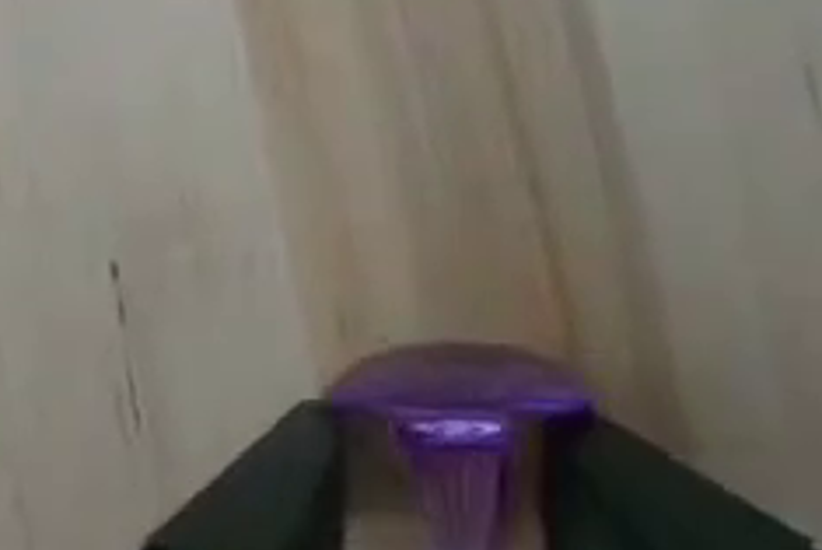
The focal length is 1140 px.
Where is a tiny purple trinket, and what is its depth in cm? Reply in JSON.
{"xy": [459, 397], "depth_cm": 9.7}
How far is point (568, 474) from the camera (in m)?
0.09
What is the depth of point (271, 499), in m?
0.08
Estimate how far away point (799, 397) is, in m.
0.10
